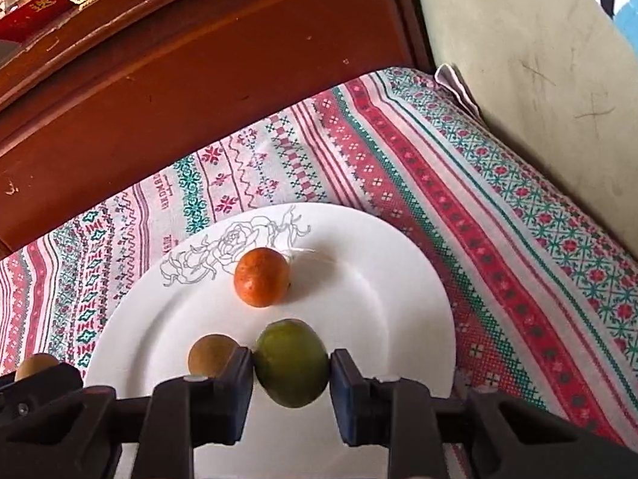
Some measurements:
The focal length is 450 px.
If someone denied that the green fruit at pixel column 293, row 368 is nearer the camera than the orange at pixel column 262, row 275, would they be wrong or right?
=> Wrong.
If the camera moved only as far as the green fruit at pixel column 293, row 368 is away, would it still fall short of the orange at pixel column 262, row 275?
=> Yes.
